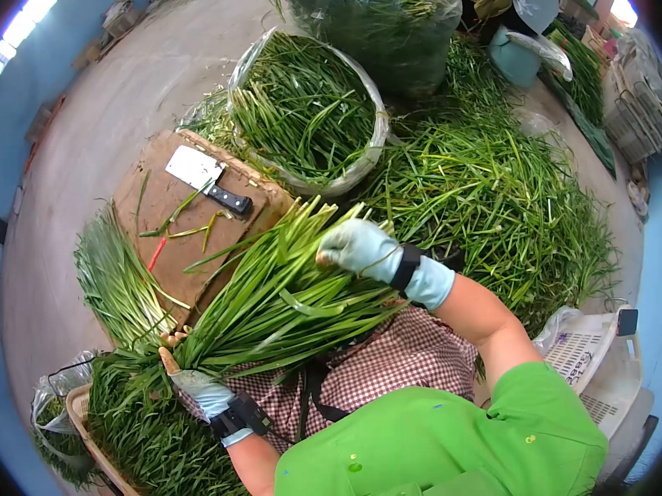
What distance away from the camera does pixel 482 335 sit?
28.0 centimetres

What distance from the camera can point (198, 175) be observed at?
45.3 centimetres

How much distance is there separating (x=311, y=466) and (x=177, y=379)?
0.237m

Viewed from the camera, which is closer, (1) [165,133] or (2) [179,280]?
(2) [179,280]

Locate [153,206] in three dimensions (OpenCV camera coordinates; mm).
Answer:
(-402, -95, 466)

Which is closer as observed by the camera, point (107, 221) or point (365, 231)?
point (365, 231)

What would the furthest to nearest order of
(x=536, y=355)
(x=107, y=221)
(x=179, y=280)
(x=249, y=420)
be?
(x=107, y=221) > (x=179, y=280) > (x=249, y=420) > (x=536, y=355)

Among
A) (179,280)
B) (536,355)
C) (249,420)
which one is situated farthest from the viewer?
(179,280)

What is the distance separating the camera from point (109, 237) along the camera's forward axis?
444mm

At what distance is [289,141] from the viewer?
63.5cm

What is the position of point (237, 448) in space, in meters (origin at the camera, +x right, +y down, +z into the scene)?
(-0.136, 0.294, 0.266)

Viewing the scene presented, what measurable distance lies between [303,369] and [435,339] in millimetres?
267

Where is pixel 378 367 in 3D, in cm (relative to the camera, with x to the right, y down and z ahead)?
(7.8, 19.5, 37.9)

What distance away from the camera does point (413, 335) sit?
0.404 metres

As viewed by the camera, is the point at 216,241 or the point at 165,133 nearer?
the point at 216,241

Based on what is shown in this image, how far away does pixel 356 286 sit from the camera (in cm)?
38.0

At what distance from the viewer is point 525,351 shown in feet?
0.690

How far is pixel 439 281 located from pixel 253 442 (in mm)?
346

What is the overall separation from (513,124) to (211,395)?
120.3 centimetres

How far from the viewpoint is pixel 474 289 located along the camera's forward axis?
0.946ft

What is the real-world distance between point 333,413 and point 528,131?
104.8 cm

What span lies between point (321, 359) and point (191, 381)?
249mm

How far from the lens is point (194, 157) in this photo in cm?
46.7
